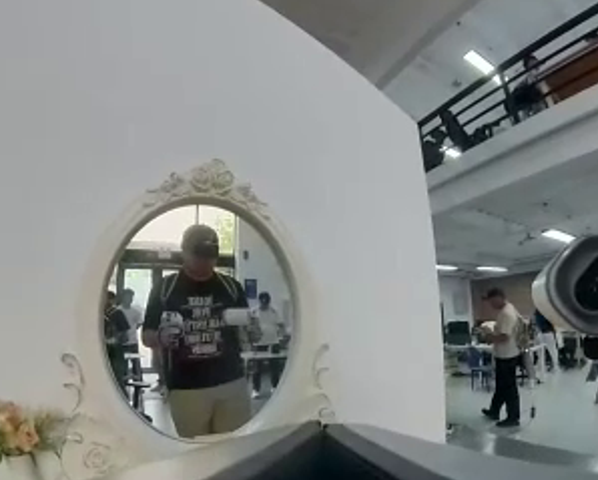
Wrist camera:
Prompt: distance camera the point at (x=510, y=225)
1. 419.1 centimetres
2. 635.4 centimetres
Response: 1. 419.1 centimetres

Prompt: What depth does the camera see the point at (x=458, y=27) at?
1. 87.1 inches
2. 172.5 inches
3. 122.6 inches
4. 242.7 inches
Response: 2. 172.5 inches

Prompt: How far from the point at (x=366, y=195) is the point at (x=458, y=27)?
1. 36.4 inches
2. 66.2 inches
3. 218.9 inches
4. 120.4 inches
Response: 3. 218.9 inches

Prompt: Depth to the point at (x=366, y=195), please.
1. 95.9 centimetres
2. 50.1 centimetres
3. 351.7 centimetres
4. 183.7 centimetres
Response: 1. 95.9 centimetres

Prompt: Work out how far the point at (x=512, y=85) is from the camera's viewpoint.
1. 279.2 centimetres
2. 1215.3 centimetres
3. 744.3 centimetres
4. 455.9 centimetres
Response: 1. 279.2 centimetres

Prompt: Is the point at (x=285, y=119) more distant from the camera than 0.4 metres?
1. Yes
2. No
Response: 1. Yes

